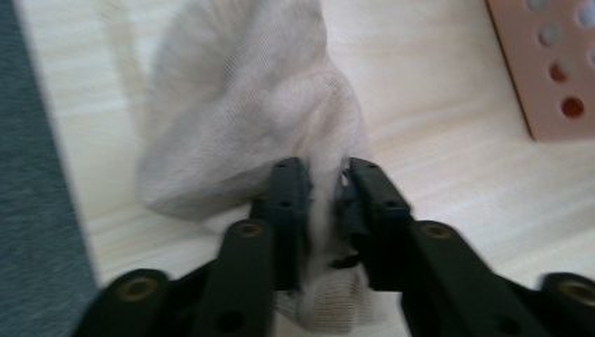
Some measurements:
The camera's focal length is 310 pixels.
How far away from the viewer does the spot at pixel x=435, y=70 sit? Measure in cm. The spot at pixel x=435, y=70 sits about 13.6 cm away.
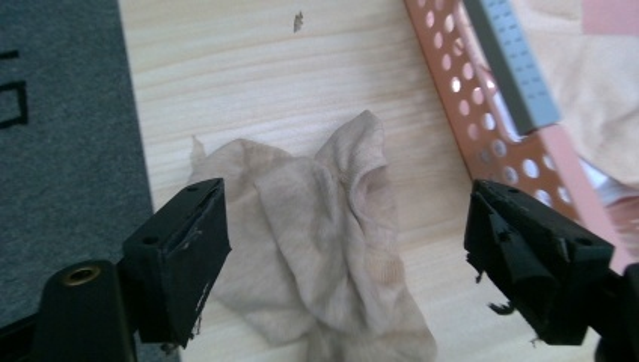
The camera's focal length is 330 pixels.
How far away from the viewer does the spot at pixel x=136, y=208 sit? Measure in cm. The spot at pixel x=136, y=208 sits about 79.4 cm away.
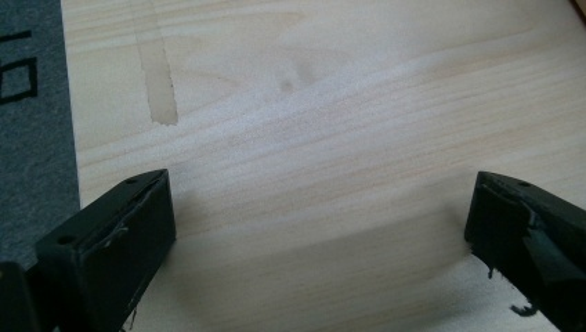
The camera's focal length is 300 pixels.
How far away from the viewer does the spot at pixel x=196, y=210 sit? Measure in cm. The spot at pixel x=196, y=210 sits about 10.0 cm away.
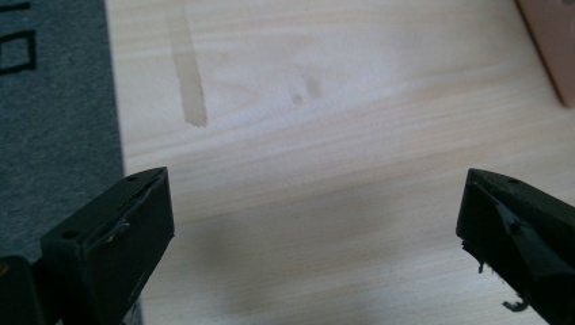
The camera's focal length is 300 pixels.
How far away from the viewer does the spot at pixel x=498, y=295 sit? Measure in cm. The spot at pixel x=498, y=295 sits about 11.9 cm away.
